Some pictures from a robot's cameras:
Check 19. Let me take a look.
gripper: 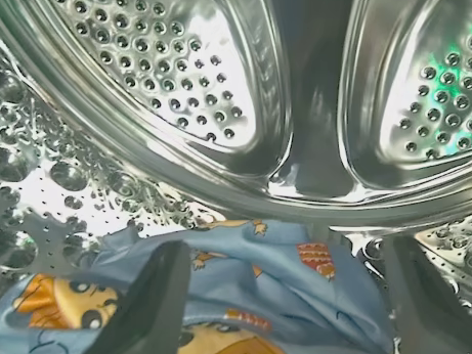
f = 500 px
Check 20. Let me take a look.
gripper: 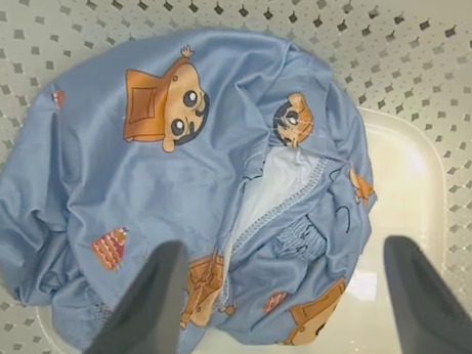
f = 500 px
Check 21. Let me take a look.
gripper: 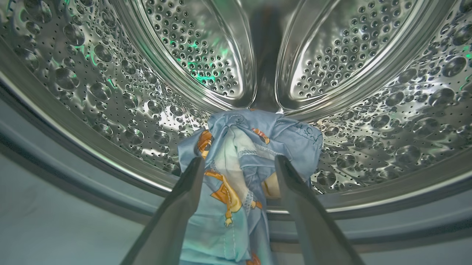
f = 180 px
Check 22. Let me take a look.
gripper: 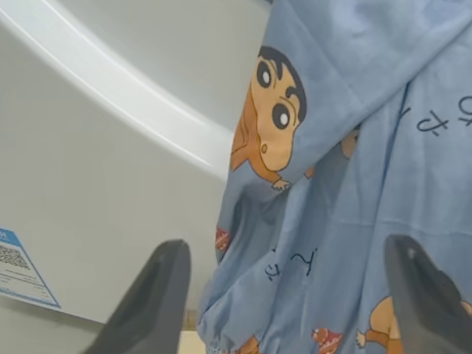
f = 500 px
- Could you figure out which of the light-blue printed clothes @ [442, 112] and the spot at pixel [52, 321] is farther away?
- the spot at pixel [52, 321]
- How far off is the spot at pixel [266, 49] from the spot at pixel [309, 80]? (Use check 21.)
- 101 millimetres
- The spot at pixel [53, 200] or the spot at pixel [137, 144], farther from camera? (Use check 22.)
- the spot at pixel [53, 200]
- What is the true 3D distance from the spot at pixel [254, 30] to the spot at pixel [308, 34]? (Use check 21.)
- 85 millimetres
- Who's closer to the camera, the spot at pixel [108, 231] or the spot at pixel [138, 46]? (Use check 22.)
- the spot at pixel [138, 46]
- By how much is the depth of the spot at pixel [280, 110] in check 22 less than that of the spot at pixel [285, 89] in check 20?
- 88 millimetres
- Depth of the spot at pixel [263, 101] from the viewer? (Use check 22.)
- 179 millimetres
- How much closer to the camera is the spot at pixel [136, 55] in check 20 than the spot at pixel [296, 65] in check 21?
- 62 millimetres
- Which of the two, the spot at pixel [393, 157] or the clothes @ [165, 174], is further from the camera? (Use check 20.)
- the spot at pixel [393, 157]
